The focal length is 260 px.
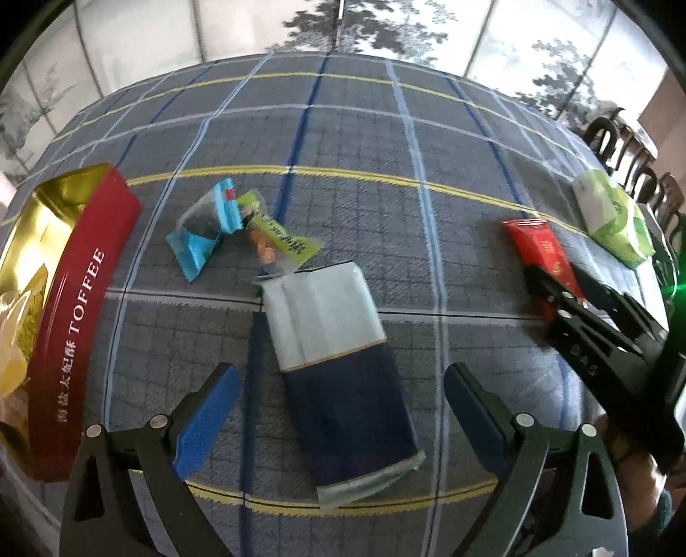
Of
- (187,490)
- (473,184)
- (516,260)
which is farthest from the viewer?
(473,184)

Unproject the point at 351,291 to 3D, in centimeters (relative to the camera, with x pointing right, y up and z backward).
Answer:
(0.5, 0.0, -13.2)

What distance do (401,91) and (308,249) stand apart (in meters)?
0.289

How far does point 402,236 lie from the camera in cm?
16.9

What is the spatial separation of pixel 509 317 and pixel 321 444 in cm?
14.2

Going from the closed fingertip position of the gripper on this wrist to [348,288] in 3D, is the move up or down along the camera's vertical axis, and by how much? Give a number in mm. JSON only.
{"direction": "up", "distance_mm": 36}

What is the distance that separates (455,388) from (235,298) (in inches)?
4.78

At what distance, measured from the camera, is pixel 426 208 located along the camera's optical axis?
18.2 centimetres

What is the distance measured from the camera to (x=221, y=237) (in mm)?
153

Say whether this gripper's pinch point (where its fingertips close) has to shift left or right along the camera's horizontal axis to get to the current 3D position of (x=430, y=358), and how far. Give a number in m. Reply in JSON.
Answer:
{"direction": "right", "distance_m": 0.050}

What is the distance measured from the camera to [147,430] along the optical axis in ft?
0.185

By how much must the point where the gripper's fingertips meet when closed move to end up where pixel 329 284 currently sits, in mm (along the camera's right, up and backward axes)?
(-6, 38, 0)

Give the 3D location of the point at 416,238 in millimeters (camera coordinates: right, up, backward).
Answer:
(50, 36, -170)

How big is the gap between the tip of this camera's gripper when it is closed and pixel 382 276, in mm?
56

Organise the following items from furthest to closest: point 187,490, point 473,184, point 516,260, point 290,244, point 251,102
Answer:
point 251,102 > point 473,184 > point 516,260 > point 290,244 > point 187,490

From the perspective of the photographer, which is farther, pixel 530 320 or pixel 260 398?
pixel 530 320

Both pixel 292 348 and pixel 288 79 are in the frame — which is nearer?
pixel 292 348

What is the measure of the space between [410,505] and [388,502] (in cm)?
1.3

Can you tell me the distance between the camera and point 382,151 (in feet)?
0.669

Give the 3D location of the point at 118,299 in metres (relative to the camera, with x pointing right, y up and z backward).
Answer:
(-0.153, -0.006, -0.133)

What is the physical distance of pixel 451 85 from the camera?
1.003ft

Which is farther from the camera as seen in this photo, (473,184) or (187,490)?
(473,184)

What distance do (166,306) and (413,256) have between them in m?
0.158

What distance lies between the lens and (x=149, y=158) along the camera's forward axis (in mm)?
187

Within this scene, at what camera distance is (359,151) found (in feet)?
0.657

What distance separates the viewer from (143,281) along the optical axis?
0.460ft

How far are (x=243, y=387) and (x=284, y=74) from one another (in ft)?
1.235
